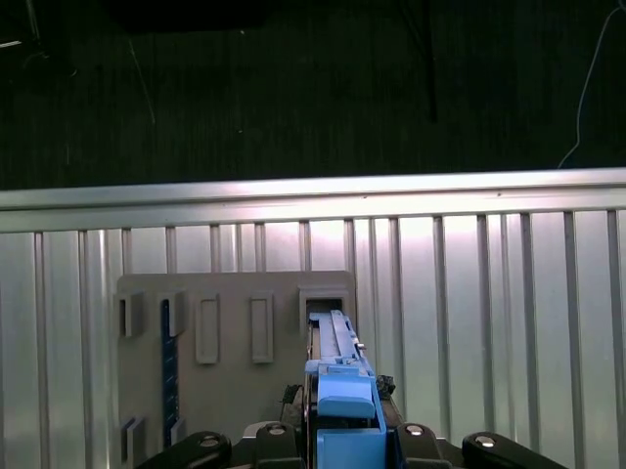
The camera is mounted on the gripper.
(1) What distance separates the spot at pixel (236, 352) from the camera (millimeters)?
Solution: 331 mm
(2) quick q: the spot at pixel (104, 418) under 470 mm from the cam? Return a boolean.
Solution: True
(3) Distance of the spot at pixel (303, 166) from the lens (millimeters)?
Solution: 1159 mm
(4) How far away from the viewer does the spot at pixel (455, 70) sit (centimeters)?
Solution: 117.2 cm
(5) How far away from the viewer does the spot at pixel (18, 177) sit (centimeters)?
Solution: 115.2 cm
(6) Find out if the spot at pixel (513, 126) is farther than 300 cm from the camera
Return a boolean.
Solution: False
